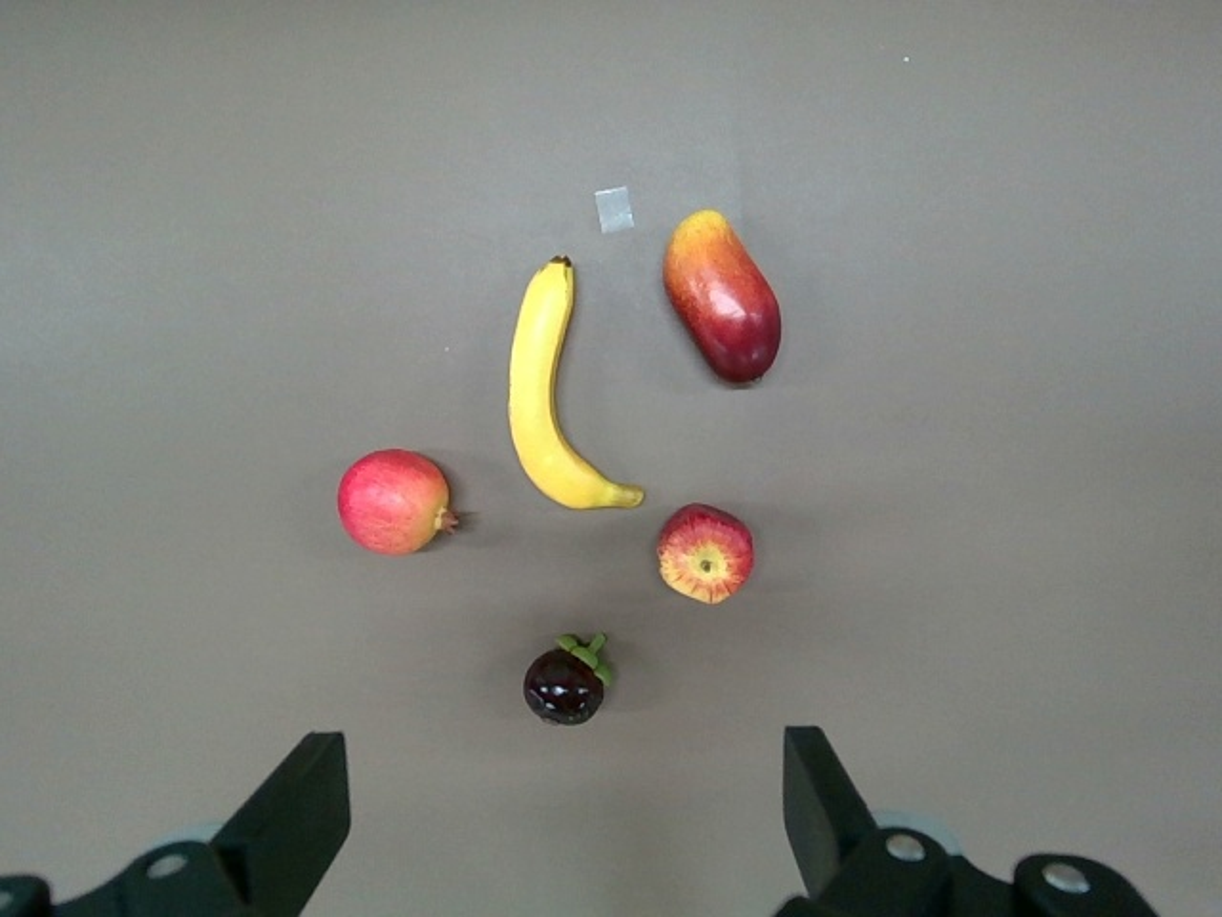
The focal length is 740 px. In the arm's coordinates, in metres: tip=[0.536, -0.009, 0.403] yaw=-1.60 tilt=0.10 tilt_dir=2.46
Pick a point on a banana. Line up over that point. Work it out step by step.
Banana: at (554, 467)
Spot straight below the gripper: (635, 459)
Error right in the image ~ -0.057 m
Error up in the image ~ 0.001 m
Image right, in the arm's axes = (cos(yaw), sin(yaw)) = (cos(-1.60), sin(-1.60)) = (-0.029, -1.000)
Image up, in the arm's axes = (-sin(yaw), cos(yaw)) = (1.000, -0.029)
Move = error right * image right + error up * image up = -0.057 * (-0.029, -1.000) + 0.001 * (1.000, -0.029) = (0.003, 0.057) m
Target = tip + move = (0.536, -0.009) + (0.003, 0.057) = (0.539, 0.048) m
Length of the move = sqrt(0.003**2 + 0.057**2) = 0.057 m
Already lined up (within 0.02 m)? 0.057 >= 0.02, so no
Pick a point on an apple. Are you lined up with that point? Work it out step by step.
Apple: at (707, 549)
Spot straight below the gripper: (635, 459)
Error right in the image ~ 0.052 m
Error up in the image ~ -0.054 m
Image right, in the arm's axes = (cos(yaw), sin(yaw)) = (cos(-1.60), sin(-1.60)) = (-0.029, -1.000)
Image up, in the arm's axes = (-sin(yaw), cos(yaw)) = (1.000, -0.029)
Move = error right * image right + error up * image up = 0.052 * (-0.029, -1.000) + (-0.054) * (1.000, -0.029) = (-0.056, -0.050) m
Target = tip + move = (0.536, -0.009) + (-0.056, -0.050) = (0.480, -0.059) m
Length of the move = sqrt((-0.056)**2 + (-0.050)**2) = 0.075 m
Lined up (within 0.02 m)? 0.075 >= 0.02, so no
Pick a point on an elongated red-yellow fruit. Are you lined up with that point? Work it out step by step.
Elongated red-yellow fruit: at (722, 297)
Spot straight below the gripper: (635, 459)
Error right in the image ~ 0.062 m
Error up in the image ~ 0.118 m
Image right, in the arm's axes = (cos(yaw), sin(yaw)) = (cos(-1.60), sin(-1.60)) = (-0.029, -1.000)
Image up, in the arm's axes = (-sin(yaw), cos(yaw)) = (1.000, -0.029)
Move = error right * image right + error up * image up = 0.062 * (-0.029, -1.000) + 0.118 * (1.000, -0.029) = (0.116, -0.065) m
Target = tip + move = (0.536, -0.009) + (0.116, -0.065) = (0.652, -0.074) m
Length of the move = sqrt(0.116**2 + (-0.065)**2) = 0.133 m
Lined up (within 0.02 m)? 0.133 >= 0.02, so no
